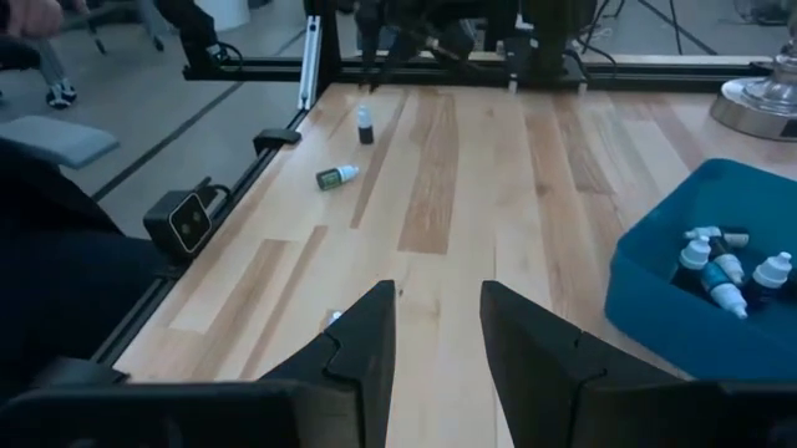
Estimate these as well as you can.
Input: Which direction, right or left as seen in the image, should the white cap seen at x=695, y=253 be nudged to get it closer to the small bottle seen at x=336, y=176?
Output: Left.
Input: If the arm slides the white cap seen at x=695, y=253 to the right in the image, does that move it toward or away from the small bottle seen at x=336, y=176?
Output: Away from.
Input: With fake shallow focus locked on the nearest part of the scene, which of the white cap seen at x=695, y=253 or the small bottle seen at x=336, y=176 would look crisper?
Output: The white cap.
